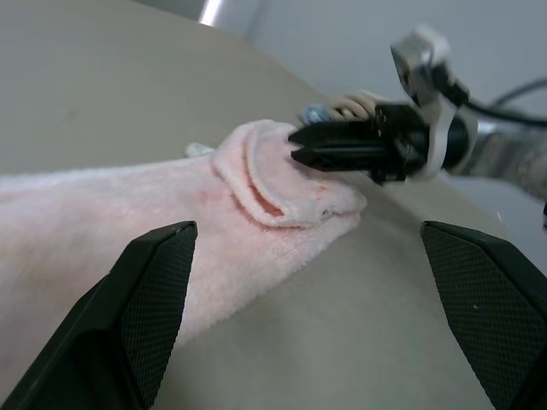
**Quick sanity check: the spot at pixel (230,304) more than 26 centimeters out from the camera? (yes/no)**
no

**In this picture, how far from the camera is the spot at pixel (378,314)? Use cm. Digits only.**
23.3

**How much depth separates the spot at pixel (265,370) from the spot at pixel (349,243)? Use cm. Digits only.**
12.3

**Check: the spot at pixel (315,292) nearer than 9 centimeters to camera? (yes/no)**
no

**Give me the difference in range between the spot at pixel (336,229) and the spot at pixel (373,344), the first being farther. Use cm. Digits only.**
7.3

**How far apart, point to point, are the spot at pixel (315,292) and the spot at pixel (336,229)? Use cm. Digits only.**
7.9

